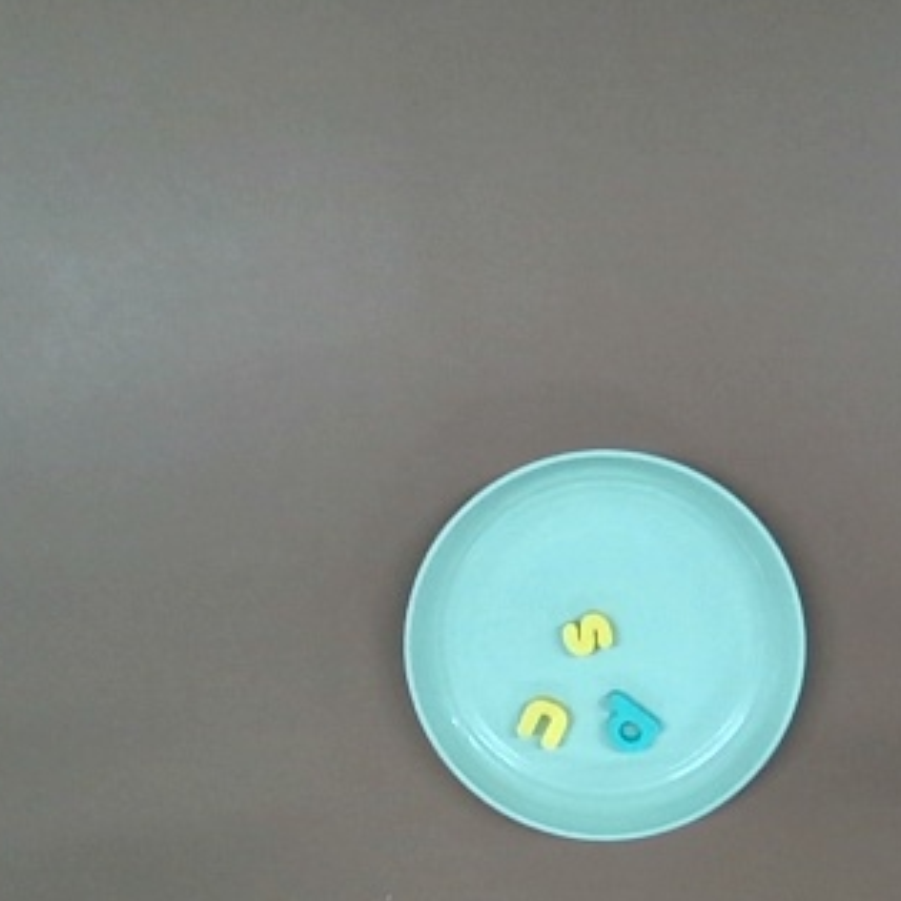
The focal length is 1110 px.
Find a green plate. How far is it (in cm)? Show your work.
Pixel: (470, 673)
Edge pixels: (404, 645), (808, 645)
Size in the image = 808 - 404 = 404 px
Actual size ≈ 20.0 cm
Distance from the camera = focal length × actual size / size in the image = 1110 × 20.0 / 404 = 55.0 cm
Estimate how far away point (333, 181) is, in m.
0.535
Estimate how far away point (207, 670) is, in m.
0.581
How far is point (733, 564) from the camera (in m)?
0.554
